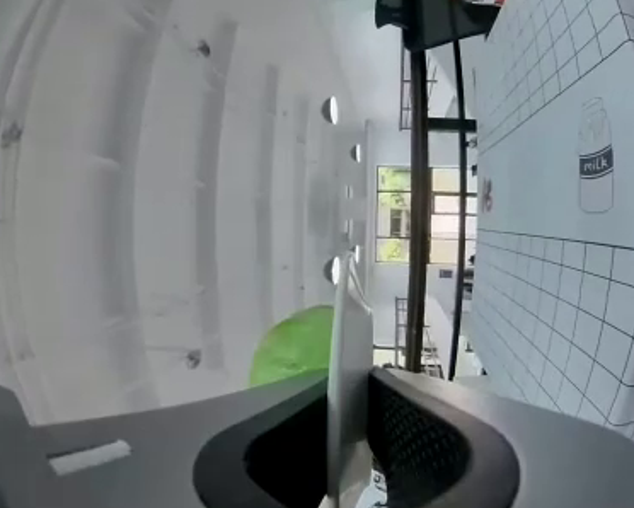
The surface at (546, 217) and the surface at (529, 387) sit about 40.3 cm from each other.
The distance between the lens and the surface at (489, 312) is 73.9 cm.
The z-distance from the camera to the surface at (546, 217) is 41.9 cm.
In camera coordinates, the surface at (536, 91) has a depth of 40.4 cm.
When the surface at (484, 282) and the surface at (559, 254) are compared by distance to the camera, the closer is the surface at (559, 254).
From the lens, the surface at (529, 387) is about 44.2 cm away.
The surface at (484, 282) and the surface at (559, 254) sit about 46.0 cm from each other.
